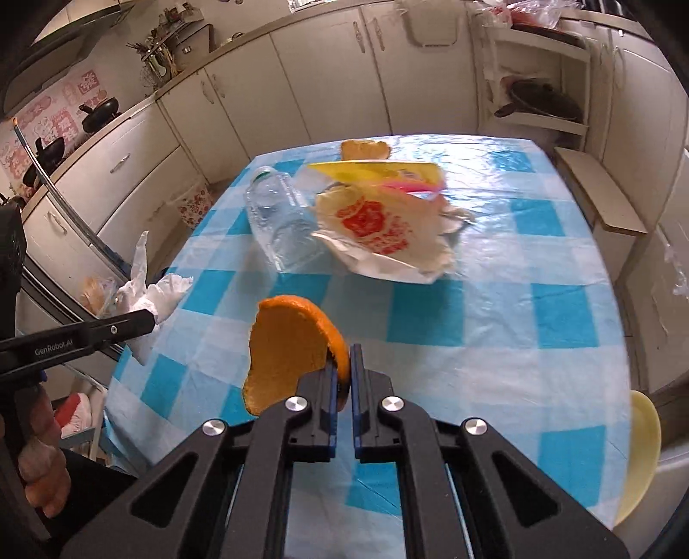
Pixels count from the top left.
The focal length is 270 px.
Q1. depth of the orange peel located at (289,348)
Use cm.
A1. 12.4 centimetres

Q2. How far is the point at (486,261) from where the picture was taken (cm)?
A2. 19.2 centimetres

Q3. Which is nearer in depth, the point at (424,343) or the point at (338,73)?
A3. The point at (424,343)

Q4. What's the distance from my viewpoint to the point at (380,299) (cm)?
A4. 19.9 centimetres

